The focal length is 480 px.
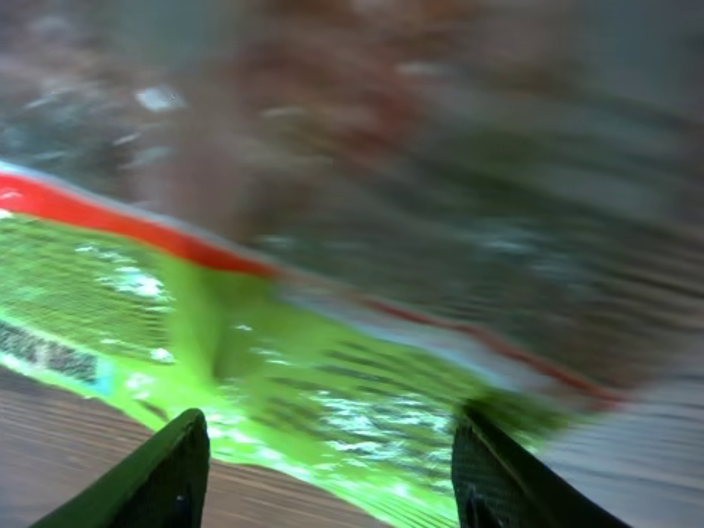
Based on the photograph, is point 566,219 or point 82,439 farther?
point 82,439

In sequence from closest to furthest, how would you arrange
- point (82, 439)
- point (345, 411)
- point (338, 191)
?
point (338, 191), point (345, 411), point (82, 439)

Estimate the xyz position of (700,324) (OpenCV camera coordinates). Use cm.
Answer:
(5.4, 0.9, 7.5)

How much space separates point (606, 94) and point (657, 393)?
5.3 centimetres

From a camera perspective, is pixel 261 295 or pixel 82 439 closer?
pixel 261 295

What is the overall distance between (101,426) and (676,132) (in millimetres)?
179

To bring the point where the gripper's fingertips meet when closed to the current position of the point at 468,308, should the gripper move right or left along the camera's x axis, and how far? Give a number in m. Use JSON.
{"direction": "right", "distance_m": 0.026}

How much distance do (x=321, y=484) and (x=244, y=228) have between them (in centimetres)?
7.4

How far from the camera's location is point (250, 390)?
11.4 cm

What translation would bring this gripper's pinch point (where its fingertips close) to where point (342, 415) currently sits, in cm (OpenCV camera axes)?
(0.3, 0.1, 1.6)

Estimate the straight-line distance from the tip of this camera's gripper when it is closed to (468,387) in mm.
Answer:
30

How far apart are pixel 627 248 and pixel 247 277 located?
0.068 metres

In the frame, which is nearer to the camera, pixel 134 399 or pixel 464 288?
pixel 464 288

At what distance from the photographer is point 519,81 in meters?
0.065

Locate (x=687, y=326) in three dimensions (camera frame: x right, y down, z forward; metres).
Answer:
(0.052, 0.010, 0.076)

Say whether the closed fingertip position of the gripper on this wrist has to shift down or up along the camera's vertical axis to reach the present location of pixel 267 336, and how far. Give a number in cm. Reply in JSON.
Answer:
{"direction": "up", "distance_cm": 1.8}

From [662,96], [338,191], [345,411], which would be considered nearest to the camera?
[662,96]

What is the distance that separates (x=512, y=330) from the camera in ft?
0.285

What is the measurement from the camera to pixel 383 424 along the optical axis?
0.355ft

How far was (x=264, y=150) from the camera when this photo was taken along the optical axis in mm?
83

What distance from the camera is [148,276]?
0.350ft

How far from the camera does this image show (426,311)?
0.296 feet

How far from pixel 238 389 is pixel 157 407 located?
2.8 cm

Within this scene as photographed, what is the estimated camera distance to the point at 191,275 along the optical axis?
10.2cm

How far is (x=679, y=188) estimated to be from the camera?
66 mm

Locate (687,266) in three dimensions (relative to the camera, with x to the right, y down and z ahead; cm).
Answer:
(4.9, 0.0, 7.1)
